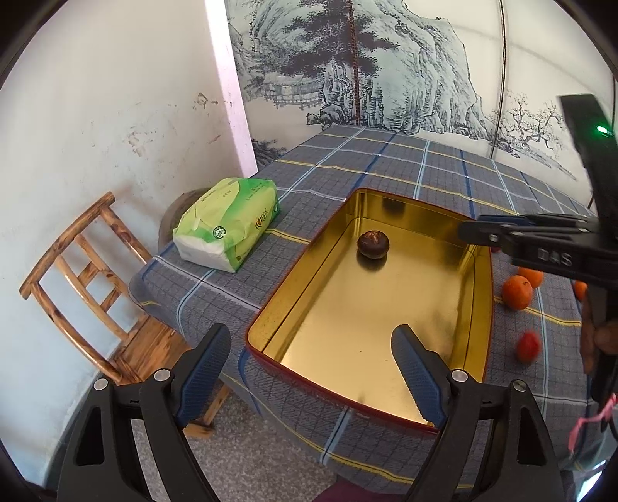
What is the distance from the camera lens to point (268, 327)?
0.20 meters

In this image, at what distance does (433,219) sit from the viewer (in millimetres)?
265

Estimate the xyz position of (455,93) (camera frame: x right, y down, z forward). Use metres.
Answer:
(0.459, -0.530, 0.500)

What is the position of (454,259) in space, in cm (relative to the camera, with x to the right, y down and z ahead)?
(18.1, -0.3, 25.7)

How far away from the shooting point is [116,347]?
531mm

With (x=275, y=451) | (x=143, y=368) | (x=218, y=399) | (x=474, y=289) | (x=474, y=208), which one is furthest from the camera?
(x=218, y=399)

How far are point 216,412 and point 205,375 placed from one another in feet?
2.71

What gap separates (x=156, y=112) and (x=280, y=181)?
64.8 centimetres

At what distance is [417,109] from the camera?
1.979ft

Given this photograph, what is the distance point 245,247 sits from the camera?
0.28m

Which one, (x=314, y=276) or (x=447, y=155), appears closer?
(x=314, y=276)

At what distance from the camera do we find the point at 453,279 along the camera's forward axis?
23.9 cm

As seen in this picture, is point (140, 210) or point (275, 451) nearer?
point (275, 451)

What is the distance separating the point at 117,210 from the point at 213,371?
0.84m

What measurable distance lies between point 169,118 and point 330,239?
32.93 inches

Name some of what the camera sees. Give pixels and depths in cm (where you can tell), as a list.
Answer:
- green tissue pack [228, 222]: 26.4 cm
- red tomato [528, 346]
- wooden chair [98, 309]

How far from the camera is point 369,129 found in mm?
643

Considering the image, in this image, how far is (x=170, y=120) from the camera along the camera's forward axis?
0.66 m
